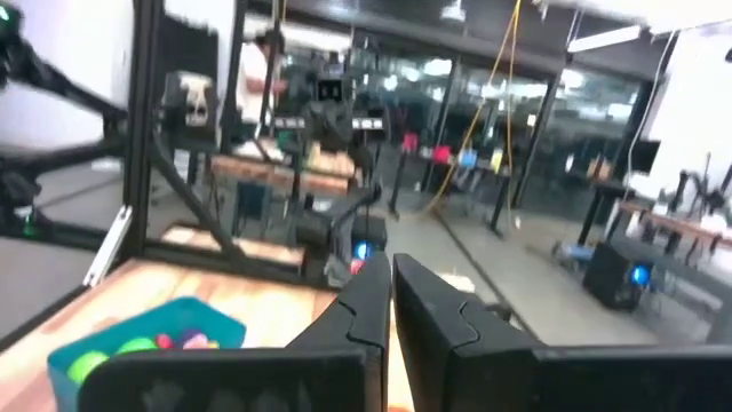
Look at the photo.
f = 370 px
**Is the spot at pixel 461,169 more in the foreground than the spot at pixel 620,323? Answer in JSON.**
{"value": false}

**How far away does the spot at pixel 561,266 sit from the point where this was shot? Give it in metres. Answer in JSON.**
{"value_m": 3.99}

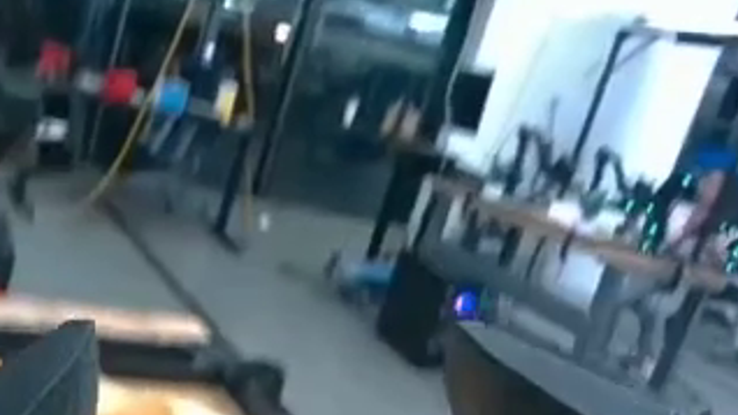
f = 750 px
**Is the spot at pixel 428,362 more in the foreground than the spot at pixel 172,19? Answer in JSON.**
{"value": true}

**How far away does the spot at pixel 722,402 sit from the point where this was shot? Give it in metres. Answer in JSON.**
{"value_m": 4.78}

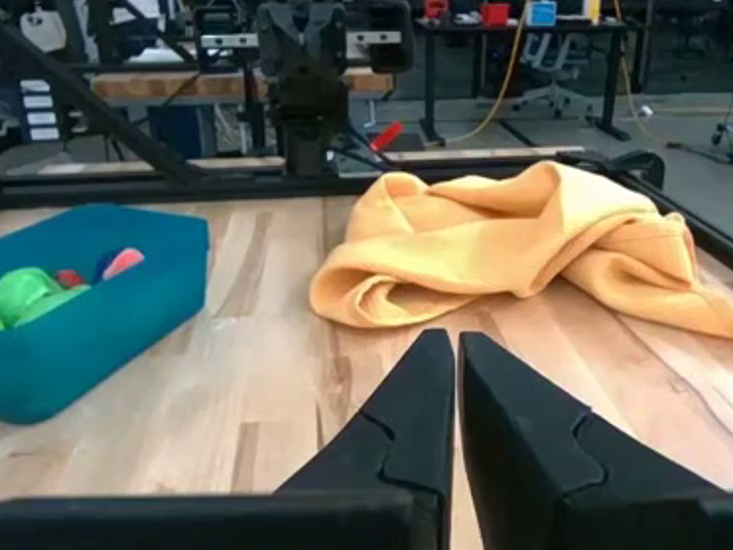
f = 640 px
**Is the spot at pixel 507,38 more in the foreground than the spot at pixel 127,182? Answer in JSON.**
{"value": false}

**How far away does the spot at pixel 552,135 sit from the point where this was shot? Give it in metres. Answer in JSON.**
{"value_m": 4.43}

